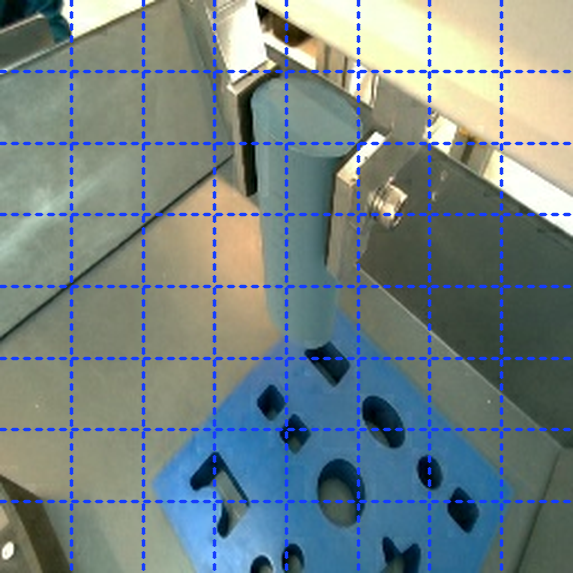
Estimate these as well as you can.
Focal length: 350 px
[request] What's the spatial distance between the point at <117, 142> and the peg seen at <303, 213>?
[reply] 47.8 centimetres
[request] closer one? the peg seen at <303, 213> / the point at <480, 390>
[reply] the peg seen at <303, 213>
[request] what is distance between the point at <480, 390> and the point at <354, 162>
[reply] 39.2 centimetres
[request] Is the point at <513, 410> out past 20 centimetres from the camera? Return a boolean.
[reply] true
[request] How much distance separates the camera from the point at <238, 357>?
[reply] 43.1 centimetres
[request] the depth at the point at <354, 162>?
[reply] 10.6 centimetres
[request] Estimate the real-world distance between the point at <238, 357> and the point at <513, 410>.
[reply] 32.6 centimetres
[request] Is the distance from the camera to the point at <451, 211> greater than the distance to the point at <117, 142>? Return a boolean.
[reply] false
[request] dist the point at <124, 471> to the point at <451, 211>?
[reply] 40.3 centimetres
